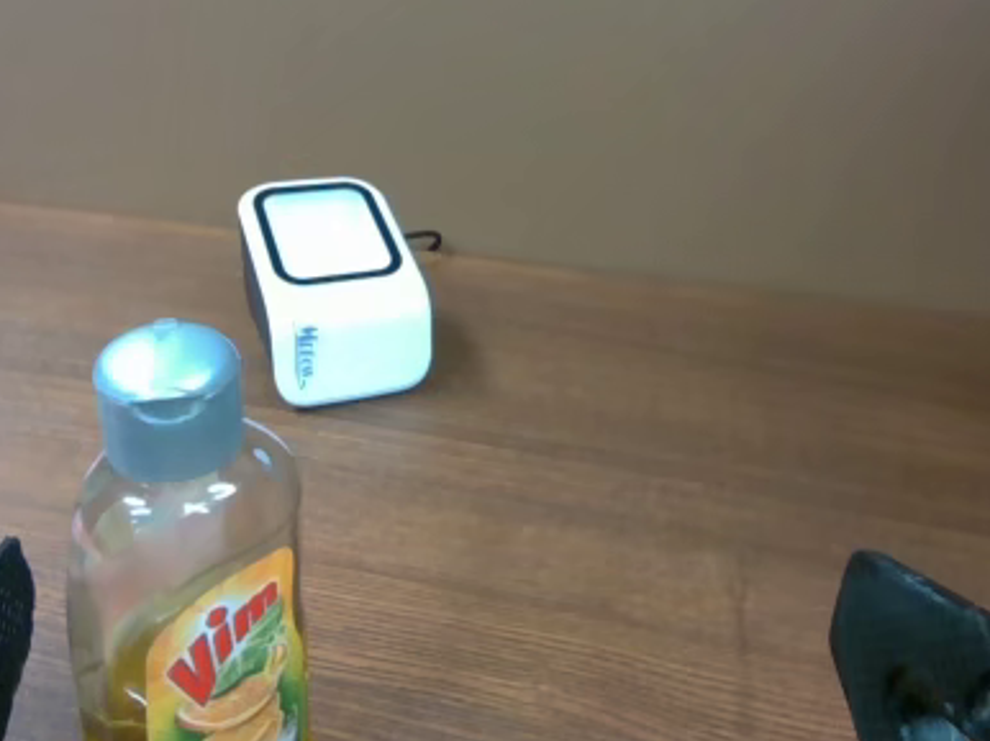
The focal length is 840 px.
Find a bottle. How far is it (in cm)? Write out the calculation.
Location: (180, 583)
Edges: (74, 540), (295, 532)
Size in pixels = √((295 - 74)² + (540 - 532)²) = 221 px
Real size ≈ 5.2 cm
Distance = focal length · real size / size in pixels = 840 · 5.2 / 221 = 19.8 cm
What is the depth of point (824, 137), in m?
0.556
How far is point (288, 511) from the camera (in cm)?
21.1
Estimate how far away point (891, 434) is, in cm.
45.4
